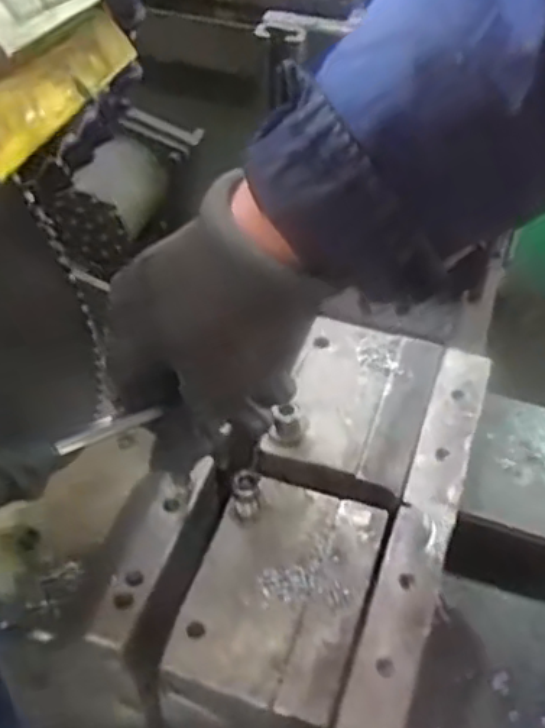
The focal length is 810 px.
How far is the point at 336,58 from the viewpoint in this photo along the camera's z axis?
307 millimetres

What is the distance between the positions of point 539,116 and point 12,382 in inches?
12.08

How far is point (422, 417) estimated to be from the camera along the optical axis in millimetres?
451

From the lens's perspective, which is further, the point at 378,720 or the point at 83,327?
the point at 83,327

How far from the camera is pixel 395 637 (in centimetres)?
36.7

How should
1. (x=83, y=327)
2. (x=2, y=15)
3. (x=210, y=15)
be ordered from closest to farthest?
(x=2, y=15)
(x=83, y=327)
(x=210, y=15)

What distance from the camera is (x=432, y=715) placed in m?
0.357

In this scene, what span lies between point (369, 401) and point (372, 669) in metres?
0.159

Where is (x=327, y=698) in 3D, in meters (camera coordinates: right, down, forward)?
(0.024, 0.146, 0.345)

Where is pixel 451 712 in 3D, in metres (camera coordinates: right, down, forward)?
(0.081, 0.157, 0.358)

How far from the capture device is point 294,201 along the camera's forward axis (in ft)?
1.020

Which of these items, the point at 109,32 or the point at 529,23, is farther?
the point at 109,32

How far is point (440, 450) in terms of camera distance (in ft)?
1.415

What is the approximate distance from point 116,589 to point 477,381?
23.7 cm

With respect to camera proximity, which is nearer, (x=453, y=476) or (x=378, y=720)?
(x=378, y=720)

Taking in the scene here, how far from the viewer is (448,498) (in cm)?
41.3

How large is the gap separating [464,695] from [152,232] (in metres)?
0.922

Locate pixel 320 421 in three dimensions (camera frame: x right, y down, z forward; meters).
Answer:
(0.027, 0.033, 0.455)

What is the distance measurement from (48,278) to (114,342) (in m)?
0.103

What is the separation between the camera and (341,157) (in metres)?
0.300

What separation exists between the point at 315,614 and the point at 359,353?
0.166 meters

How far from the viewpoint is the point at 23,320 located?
444mm

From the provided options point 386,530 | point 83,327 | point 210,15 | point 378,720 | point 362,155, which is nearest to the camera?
point 362,155
